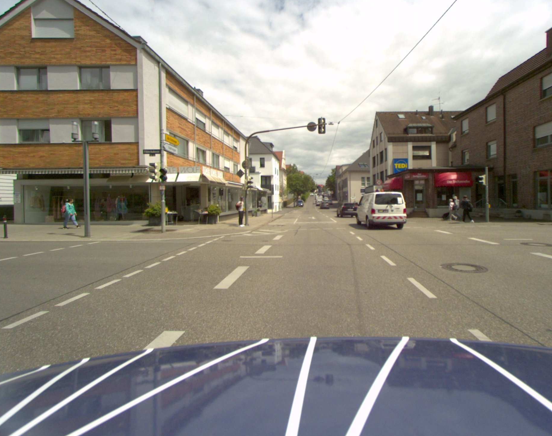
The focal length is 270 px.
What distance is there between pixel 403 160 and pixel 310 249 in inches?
1251

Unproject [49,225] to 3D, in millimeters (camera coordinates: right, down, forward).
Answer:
(-12438, 369, 17426)

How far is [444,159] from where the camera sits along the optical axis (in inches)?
1352

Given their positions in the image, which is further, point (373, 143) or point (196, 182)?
point (373, 143)

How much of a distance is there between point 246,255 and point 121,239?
6.58 metres

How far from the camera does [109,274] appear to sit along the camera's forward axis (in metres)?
6.70

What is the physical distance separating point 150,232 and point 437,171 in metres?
20.2

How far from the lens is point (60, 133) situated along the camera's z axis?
52.4 ft

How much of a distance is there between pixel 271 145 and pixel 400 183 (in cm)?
2937

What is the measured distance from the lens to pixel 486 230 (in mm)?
12449

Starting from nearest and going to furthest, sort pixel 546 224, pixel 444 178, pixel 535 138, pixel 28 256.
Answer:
pixel 28 256
pixel 546 224
pixel 535 138
pixel 444 178

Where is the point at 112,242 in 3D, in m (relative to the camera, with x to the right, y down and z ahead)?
(-6.23, 0.89, 11.83)

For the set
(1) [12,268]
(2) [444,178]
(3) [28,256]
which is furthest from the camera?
(2) [444,178]

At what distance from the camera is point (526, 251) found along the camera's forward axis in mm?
7178

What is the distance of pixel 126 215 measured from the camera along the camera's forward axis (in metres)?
18.6

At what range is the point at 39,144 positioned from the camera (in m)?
16.3

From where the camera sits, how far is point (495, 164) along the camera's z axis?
19203 mm

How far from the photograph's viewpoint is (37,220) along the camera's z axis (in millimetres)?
18412

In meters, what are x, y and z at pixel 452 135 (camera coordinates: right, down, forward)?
(24.12, -11.08, 33.20)

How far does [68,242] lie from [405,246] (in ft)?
41.8

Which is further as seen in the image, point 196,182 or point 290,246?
point 196,182

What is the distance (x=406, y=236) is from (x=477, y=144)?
17.4m

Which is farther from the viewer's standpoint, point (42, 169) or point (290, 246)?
point (42, 169)
